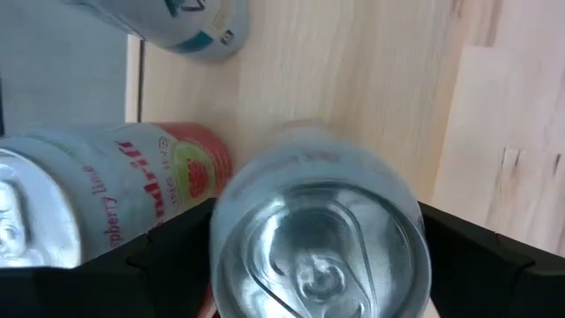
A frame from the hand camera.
### How much do the fingers need to go left or right to get in line with the pale can at (99,181)? I need it in metres.
left: 0.069

### If I wanted my jaws lined up with the silver lid at (40,239), how far would I slide sideways? I need it in metres.
left: 0.082

